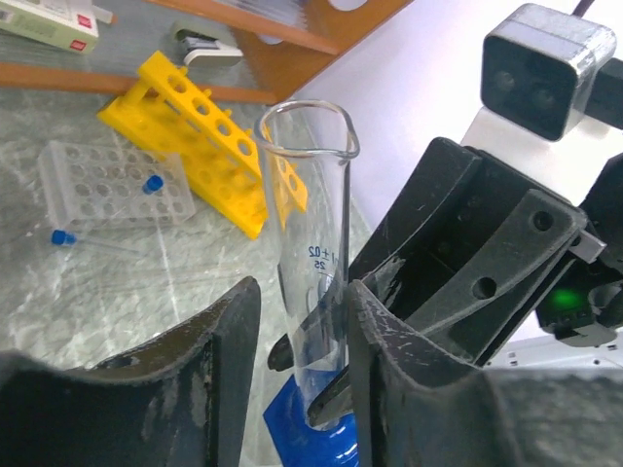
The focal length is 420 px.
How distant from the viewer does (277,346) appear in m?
0.17

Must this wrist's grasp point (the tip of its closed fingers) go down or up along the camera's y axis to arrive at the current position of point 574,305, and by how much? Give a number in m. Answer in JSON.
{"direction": "down", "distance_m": 0.027}

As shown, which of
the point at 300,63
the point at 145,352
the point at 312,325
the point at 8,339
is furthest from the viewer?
the point at 300,63

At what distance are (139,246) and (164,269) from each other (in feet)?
0.11

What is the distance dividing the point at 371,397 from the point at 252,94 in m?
0.64

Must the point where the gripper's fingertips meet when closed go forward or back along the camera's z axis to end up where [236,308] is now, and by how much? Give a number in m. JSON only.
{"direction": "back", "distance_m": 0.039}

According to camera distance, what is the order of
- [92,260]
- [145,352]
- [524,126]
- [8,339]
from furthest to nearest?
1. [92,260]
2. [8,339]
3. [524,126]
4. [145,352]

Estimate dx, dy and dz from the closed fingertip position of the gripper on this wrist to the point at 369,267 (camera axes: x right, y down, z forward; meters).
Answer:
(0.028, -0.004, 0.027)

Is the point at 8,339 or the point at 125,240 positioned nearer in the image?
the point at 8,339

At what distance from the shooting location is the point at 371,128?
79.5 cm

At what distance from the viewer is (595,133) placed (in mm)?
168

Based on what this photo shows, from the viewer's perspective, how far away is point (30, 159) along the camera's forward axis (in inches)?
15.32

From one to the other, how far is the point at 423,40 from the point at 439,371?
28.75 inches

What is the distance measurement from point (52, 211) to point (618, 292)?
1.501ft

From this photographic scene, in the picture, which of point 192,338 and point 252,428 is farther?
point 252,428

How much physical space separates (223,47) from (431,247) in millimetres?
523

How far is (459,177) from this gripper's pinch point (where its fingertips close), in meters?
0.08

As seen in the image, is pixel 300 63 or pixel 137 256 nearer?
pixel 137 256

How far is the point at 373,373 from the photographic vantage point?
78 mm

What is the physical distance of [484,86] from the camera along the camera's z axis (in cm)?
18.0

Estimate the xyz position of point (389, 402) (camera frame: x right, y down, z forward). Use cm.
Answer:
(1.2, 2.5, 6.2)

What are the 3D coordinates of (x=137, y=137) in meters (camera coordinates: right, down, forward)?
(-0.195, -0.108, 0.474)

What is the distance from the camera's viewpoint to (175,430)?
64 mm

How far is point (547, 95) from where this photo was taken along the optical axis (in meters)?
0.16

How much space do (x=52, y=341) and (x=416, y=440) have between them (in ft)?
1.23

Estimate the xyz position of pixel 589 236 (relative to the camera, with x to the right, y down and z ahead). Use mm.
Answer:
(109, 1, 161)

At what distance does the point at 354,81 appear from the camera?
0.78 meters
